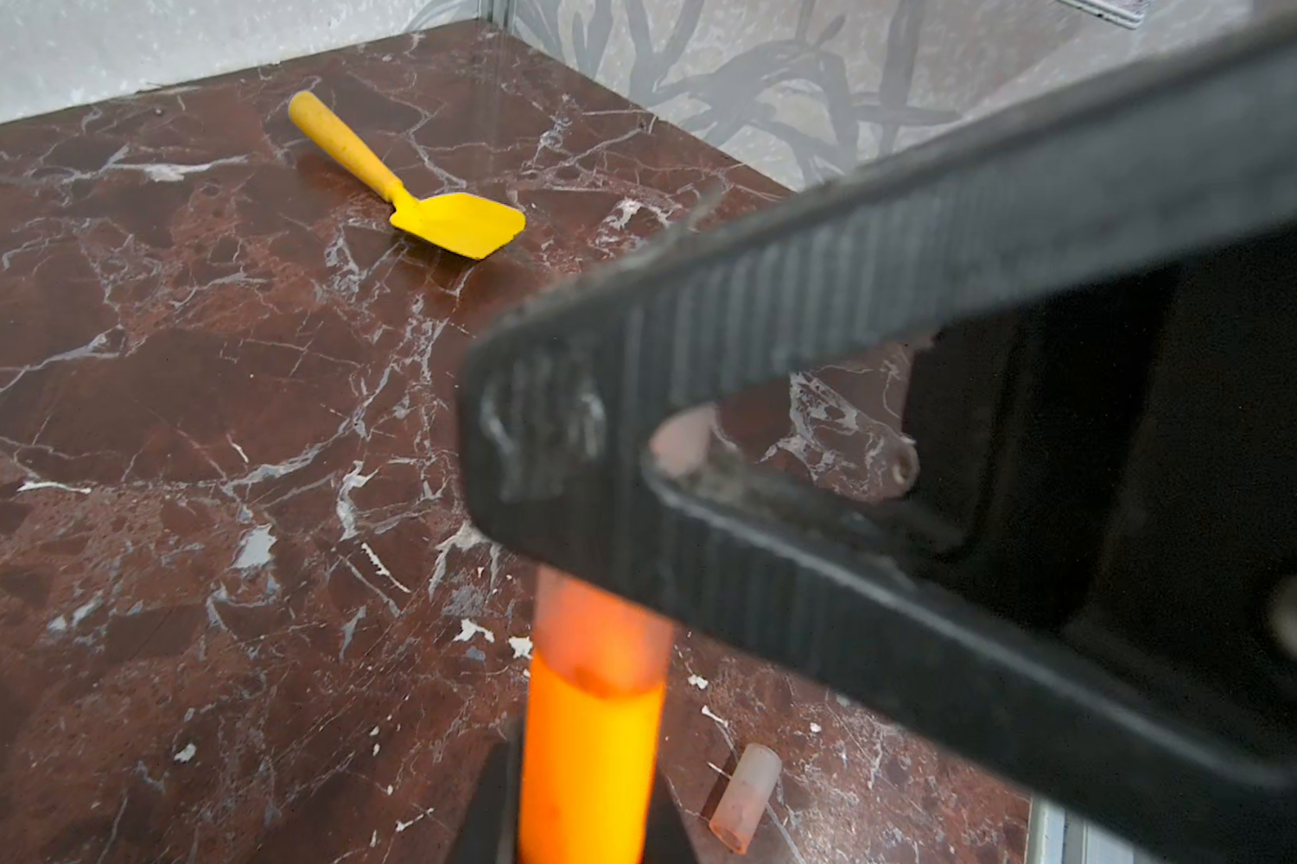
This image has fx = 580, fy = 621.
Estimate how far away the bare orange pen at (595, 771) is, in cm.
6.7
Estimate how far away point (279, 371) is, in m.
0.317
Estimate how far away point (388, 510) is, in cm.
28.2
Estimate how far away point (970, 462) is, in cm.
7.2
